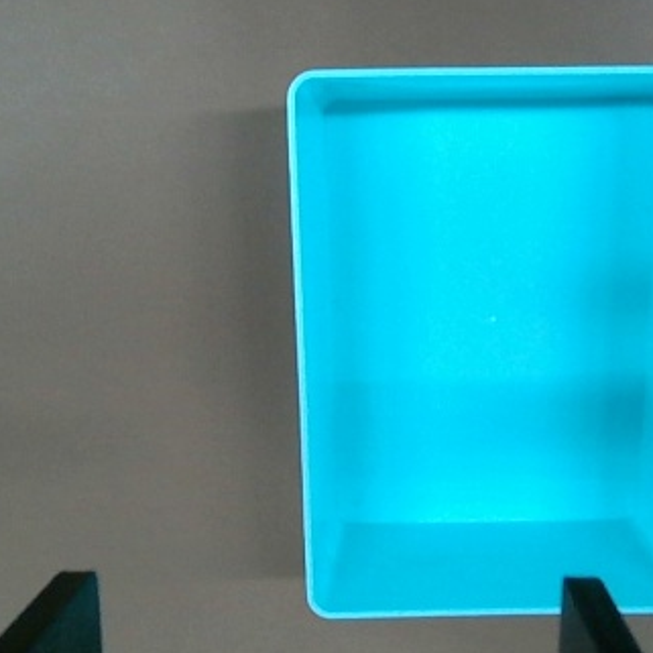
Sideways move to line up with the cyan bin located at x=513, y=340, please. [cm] Right: 9.4 centimeters.
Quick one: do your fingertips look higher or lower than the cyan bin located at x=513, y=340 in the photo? Lower.
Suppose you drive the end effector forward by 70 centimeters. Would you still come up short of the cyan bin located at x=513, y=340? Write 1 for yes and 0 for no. 0
